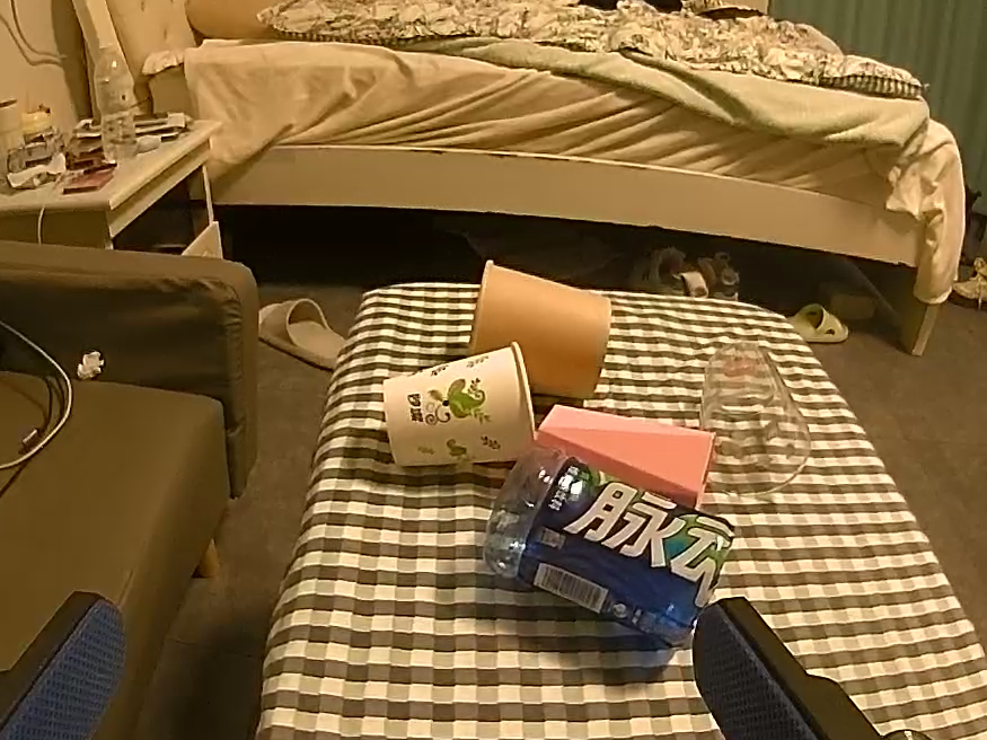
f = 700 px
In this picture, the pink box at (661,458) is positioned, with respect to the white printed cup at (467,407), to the right.
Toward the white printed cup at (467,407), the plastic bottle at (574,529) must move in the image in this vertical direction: up.
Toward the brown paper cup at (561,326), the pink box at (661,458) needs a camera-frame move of 3.4 cm to the left, 7.7 cm up and 8.9 cm forward.
